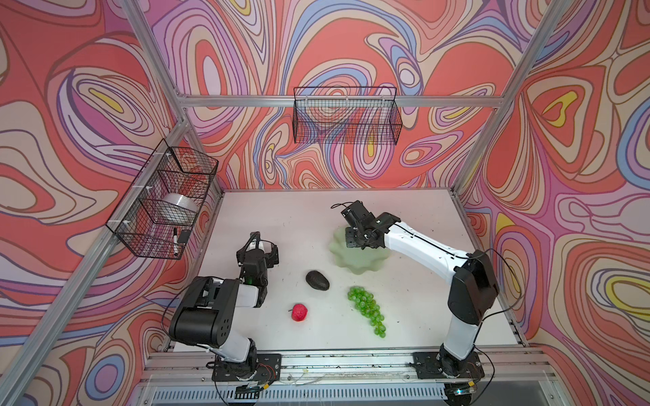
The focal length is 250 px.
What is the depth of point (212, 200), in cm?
122.7
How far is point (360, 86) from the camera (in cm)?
91.6
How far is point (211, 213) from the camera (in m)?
1.194
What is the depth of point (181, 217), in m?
0.744
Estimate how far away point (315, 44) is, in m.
0.811
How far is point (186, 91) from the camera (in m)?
0.896
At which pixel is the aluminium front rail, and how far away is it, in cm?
(166, 366), 75.9 cm
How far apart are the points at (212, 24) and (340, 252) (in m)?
0.867
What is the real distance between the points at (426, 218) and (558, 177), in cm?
49.0
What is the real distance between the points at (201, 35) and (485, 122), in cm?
108.3
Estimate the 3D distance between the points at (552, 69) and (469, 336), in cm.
82.3
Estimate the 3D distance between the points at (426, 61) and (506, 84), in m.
0.310
